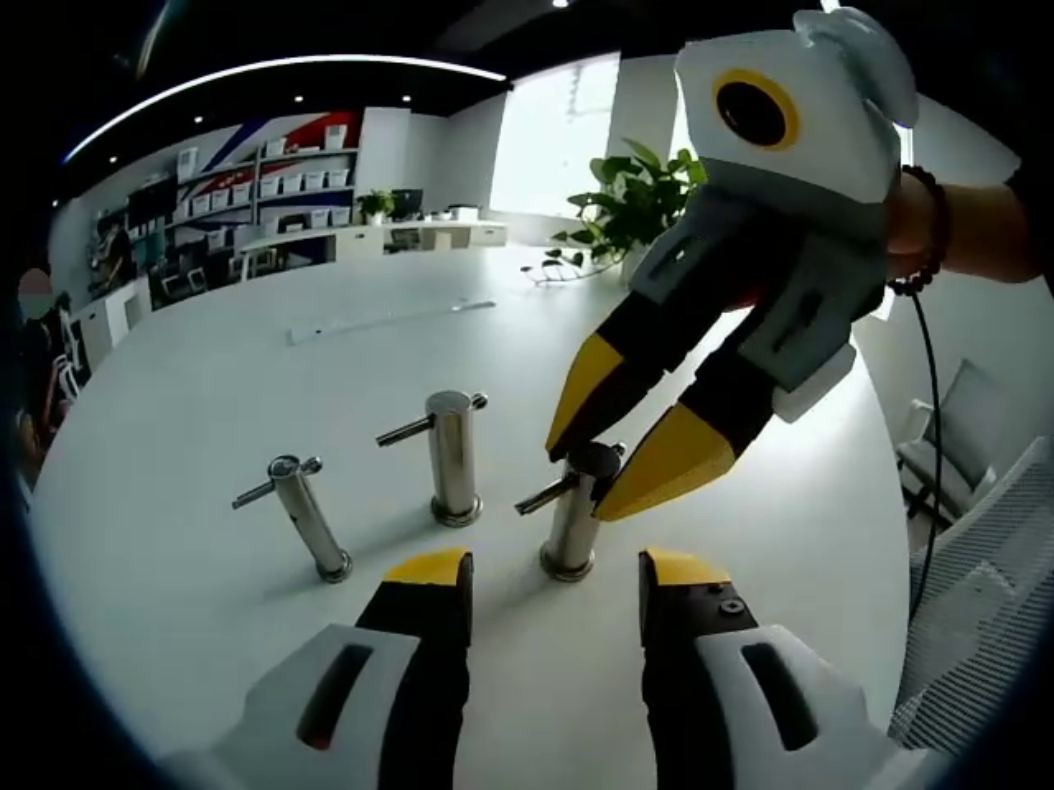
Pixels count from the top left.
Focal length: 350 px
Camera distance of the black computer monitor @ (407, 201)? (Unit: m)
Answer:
2.988m
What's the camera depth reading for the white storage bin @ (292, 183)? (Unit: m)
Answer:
2.955m
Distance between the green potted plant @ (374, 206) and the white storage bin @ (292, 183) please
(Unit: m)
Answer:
2.162m
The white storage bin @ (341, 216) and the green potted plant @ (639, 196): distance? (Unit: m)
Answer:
4.838m
